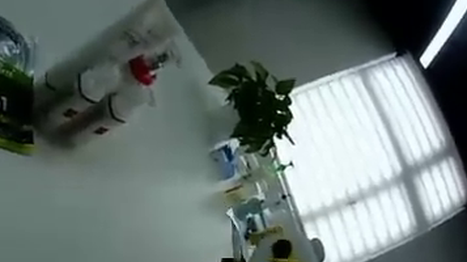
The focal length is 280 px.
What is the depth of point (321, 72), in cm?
249.9
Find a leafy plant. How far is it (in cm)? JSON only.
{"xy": [260, 102], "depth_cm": 102.5}
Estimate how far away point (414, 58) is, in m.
2.367
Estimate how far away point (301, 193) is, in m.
2.340
